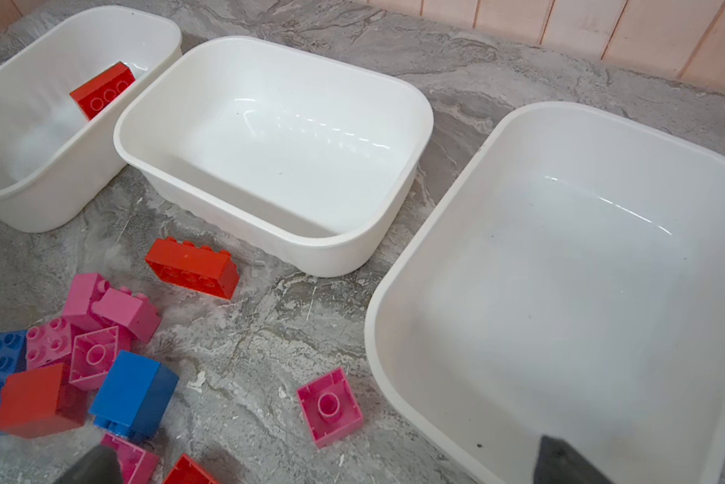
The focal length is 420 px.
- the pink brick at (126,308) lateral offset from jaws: 13.3 cm to the left
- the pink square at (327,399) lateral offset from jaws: 0.7 cm to the right
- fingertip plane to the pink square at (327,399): 12.4 cm
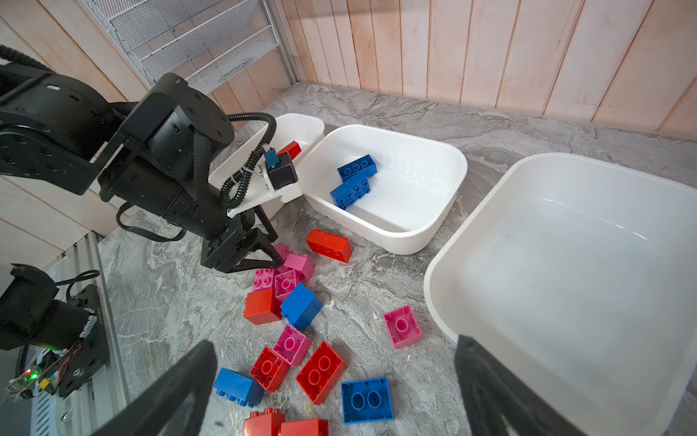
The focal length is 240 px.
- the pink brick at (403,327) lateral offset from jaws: 8.2 cm to the right
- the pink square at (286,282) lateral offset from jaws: 5.9 cm to the left
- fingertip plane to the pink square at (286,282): 20.5 cm
